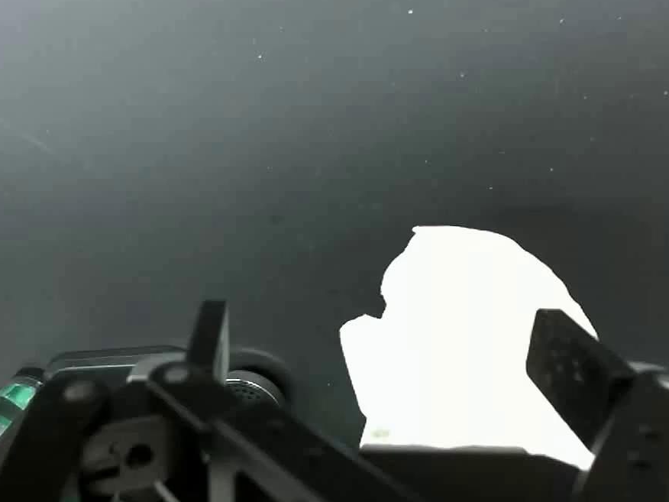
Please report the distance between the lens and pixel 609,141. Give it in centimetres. That's 44.1 cm.
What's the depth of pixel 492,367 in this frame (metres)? Depth: 0.348 m.
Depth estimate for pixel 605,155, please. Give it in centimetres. Pixel 605,155 sits about 44.7 cm away.
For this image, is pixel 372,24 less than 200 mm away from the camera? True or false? false
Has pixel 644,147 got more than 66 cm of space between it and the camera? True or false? false
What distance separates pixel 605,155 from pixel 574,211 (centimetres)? roughly 4.9 cm
